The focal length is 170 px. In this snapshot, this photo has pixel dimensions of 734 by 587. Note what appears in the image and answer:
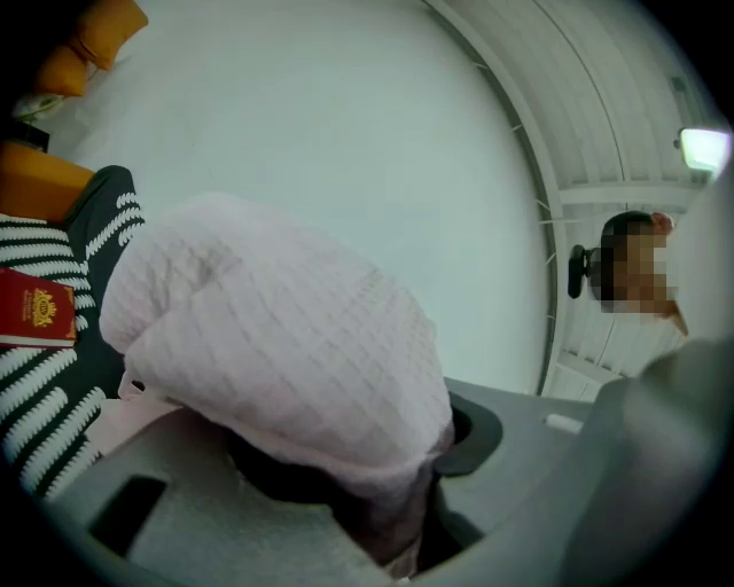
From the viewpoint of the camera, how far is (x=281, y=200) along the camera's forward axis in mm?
461

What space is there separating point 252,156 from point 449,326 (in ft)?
3.393

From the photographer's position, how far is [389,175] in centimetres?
56.2

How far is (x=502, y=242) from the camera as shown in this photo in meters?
0.854

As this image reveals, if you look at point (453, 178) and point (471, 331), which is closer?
point (453, 178)

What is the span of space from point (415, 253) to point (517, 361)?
162.5cm

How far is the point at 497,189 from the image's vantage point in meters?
0.774

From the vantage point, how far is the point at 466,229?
72.9 cm

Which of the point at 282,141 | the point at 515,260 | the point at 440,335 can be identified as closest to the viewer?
the point at 282,141

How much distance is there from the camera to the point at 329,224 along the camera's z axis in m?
0.529

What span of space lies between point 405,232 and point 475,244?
16.51 inches

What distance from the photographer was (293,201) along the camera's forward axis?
1.555ft

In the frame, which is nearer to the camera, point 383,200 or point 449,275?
point 383,200

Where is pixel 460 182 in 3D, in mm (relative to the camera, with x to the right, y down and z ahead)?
(432, -503, 674)

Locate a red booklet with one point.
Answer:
(34, 317)

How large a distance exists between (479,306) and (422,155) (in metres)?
0.807

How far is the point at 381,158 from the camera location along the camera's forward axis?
1.767 feet

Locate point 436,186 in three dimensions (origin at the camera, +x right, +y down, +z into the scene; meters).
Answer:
(0.288, -0.438, 0.635)
